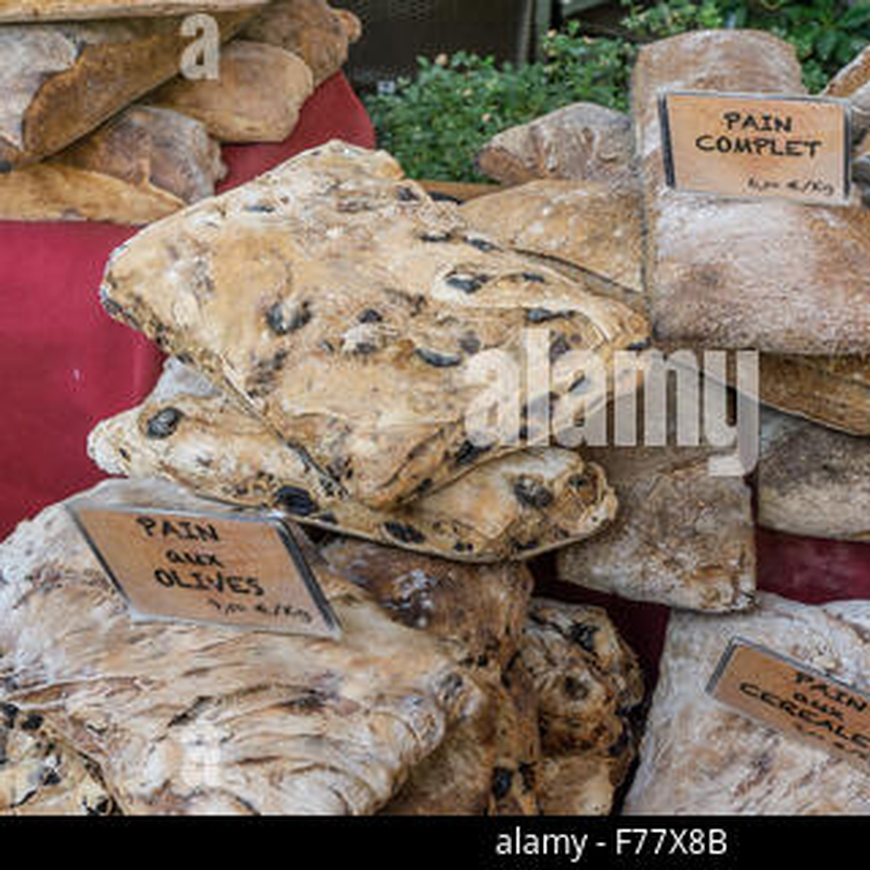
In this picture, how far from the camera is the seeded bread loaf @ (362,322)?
~77.5 cm
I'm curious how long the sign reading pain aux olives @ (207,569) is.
~12.6 cm
